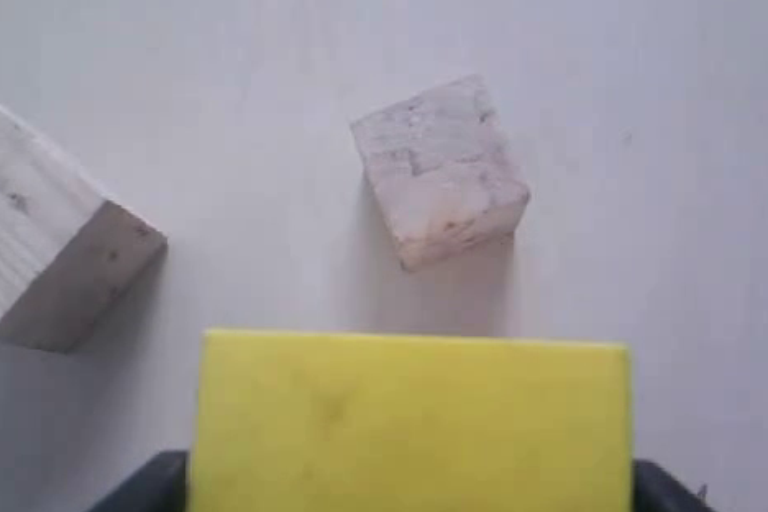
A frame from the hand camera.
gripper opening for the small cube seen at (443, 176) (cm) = 3.9
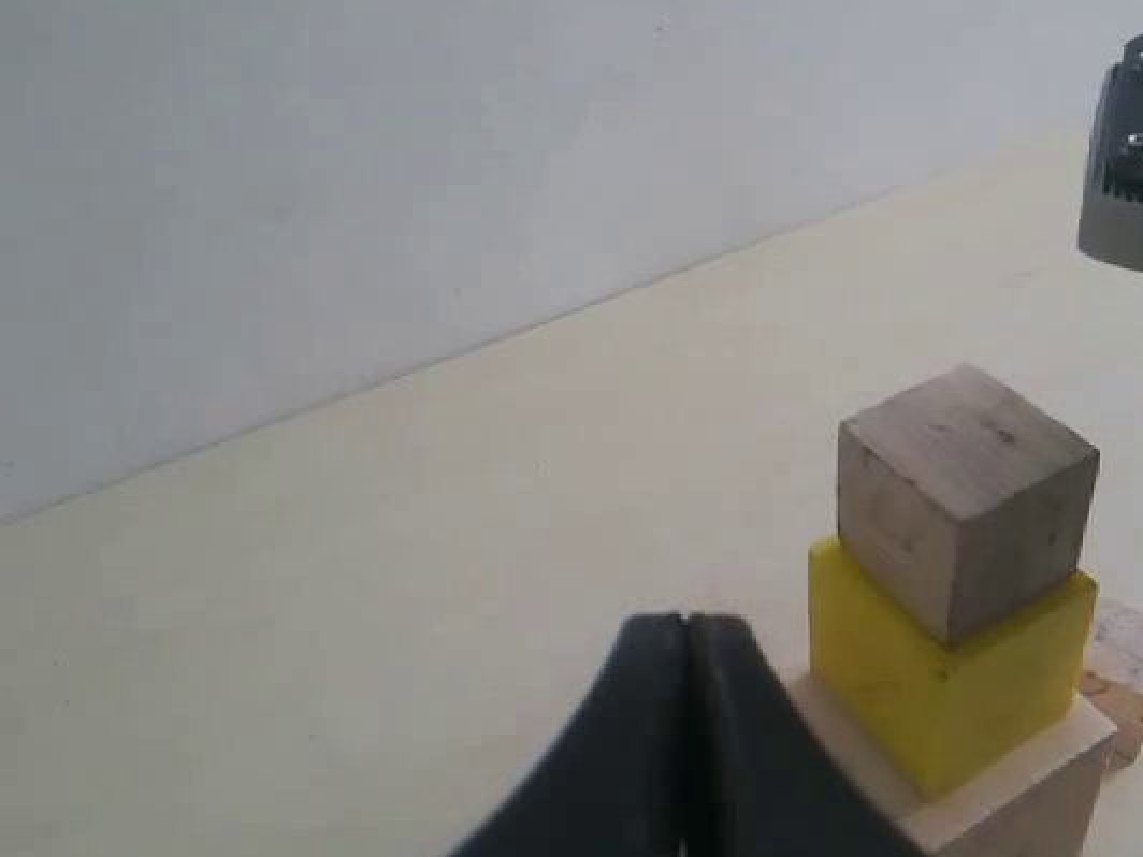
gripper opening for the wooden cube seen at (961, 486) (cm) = 7.3
